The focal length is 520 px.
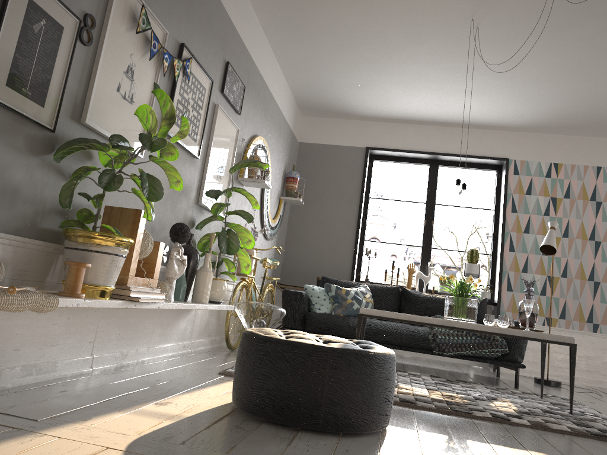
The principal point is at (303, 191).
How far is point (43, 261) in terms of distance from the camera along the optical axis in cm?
227

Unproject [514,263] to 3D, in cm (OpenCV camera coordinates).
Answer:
(259, 88, 645)

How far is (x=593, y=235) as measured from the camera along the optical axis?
6.37 m

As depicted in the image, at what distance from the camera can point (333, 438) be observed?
2.03 m

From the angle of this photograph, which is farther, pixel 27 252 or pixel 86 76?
pixel 86 76

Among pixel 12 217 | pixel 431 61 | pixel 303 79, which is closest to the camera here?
pixel 12 217

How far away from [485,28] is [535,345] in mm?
3822

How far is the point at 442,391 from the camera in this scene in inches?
143

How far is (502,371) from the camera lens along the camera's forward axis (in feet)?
20.3

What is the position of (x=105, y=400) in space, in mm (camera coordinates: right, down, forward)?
(-801, 845, 2124)

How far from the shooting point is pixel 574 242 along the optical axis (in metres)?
6.39

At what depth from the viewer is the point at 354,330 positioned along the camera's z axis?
4922mm

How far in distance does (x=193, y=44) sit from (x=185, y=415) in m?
2.43

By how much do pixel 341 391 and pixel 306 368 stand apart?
17cm

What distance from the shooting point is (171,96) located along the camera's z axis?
10.8ft

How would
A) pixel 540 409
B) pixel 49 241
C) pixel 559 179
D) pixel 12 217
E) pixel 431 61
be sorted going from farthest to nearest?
1. pixel 559 179
2. pixel 431 61
3. pixel 540 409
4. pixel 49 241
5. pixel 12 217

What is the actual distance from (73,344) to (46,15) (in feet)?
4.99

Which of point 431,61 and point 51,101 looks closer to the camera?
point 51,101

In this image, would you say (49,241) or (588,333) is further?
(588,333)

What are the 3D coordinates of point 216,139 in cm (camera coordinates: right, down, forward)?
(-68, -41, 410)

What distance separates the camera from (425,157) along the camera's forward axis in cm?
702

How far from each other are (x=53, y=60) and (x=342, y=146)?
205 inches

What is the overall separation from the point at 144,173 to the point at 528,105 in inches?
196
